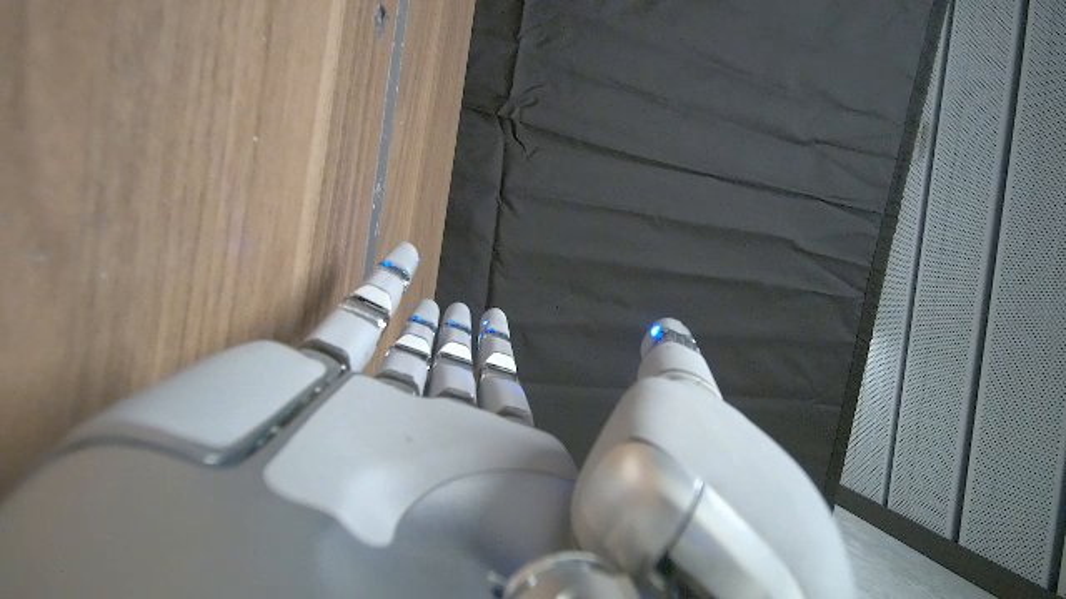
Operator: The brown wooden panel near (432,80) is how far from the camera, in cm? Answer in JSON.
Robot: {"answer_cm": 33.4}
